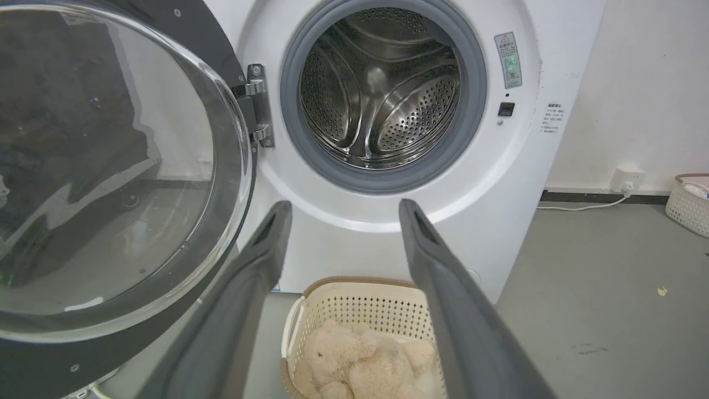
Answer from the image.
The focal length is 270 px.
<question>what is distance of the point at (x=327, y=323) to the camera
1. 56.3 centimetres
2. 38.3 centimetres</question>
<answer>1</answer>
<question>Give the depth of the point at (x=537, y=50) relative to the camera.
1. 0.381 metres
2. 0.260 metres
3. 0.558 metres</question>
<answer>1</answer>
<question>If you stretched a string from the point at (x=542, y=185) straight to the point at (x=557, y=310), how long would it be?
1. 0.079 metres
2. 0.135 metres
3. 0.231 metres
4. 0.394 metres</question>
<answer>4</answer>
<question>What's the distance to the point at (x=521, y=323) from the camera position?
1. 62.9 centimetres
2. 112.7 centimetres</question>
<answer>1</answer>
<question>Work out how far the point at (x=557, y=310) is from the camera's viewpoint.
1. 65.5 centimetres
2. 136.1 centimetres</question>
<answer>1</answer>
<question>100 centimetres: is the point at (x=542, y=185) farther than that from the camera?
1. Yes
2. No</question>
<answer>2</answer>
